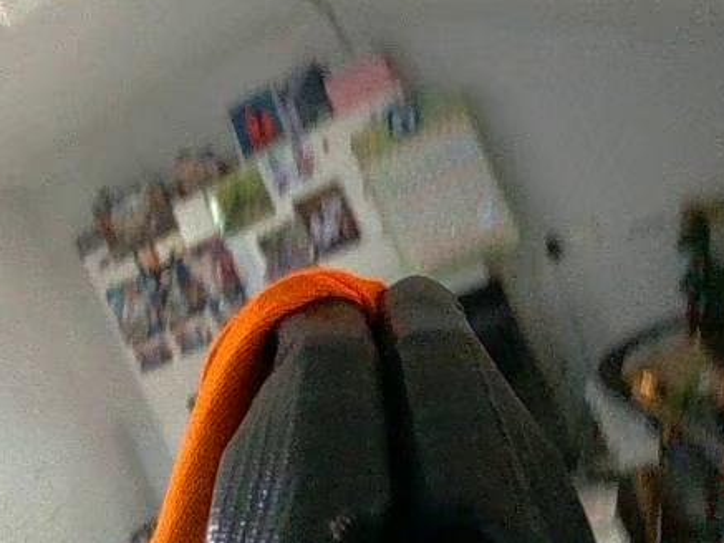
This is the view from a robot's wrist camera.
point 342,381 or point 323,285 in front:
Point 342,381.
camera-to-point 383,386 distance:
69 mm.
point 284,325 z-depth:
82 mm.
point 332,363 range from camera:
70 mm.
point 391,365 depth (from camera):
72 mm.
